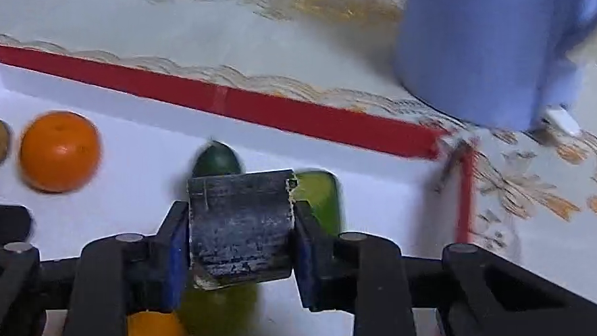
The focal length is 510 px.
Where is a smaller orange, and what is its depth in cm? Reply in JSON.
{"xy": [60, 153], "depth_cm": 23.8}
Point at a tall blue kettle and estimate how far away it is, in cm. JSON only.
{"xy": [514, 1], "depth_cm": 27.0}
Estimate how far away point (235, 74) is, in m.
0.368
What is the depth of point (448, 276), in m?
0.082
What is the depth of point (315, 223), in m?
0.119
